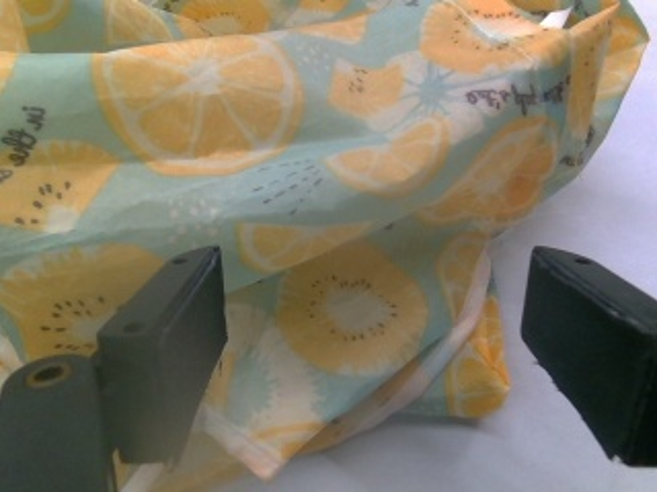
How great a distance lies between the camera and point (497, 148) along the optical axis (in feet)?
0.409

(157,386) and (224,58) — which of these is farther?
(224,58)

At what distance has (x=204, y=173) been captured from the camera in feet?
0.367

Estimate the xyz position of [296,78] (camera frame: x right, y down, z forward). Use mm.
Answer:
(-9, -45, 120)

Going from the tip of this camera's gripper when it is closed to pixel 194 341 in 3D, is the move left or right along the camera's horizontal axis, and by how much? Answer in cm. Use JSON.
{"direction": "left", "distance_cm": 3.3}

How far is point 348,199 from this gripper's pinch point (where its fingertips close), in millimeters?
19

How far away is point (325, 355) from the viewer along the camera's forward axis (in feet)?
0.462

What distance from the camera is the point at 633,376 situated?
0.069 m

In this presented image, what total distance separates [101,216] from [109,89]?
28mm

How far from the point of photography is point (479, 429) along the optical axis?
0.510ft

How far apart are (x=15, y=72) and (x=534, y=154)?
13.8 centimetres

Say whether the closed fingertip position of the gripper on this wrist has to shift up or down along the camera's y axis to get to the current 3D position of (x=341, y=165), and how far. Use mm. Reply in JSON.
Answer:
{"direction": "up", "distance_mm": 27}

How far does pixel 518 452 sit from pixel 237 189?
12.7 cm

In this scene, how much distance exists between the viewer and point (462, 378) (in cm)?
14.8

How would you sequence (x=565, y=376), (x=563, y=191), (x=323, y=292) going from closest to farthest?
(x=565, y=376) → (x=323, y=292) → (x=563, y=191)

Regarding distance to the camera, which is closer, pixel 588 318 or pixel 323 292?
pixel 588 318

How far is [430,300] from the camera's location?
14.7cm

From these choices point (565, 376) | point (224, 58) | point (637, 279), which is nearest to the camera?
point (565, 376)

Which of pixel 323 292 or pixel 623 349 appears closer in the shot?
pixel 623 349

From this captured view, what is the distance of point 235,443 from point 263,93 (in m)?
0.098

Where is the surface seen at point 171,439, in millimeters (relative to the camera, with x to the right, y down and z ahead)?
(-25, 31, 71)

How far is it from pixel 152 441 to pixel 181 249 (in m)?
0.035

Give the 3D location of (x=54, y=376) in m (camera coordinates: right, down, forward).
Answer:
(-0.040, 0.019, 0.065)

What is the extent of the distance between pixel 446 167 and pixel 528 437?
99 mm

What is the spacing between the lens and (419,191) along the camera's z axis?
0.119m

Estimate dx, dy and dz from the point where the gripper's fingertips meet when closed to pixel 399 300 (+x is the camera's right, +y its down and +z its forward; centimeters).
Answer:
(1.3, 1.1, 3.5)

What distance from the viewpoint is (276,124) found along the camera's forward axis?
117 millimetres
